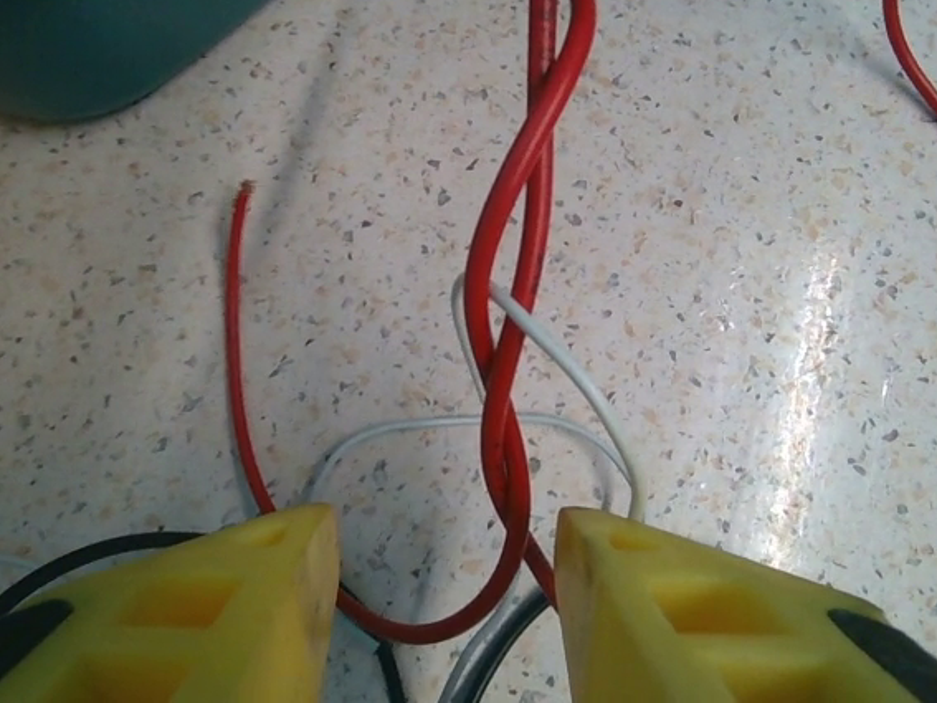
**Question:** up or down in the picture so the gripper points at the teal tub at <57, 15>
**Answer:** up

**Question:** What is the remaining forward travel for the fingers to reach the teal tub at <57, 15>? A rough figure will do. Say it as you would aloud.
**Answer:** sixty-eight millimetres

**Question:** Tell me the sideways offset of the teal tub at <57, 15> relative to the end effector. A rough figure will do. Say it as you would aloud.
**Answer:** left seventy-seven millimetres

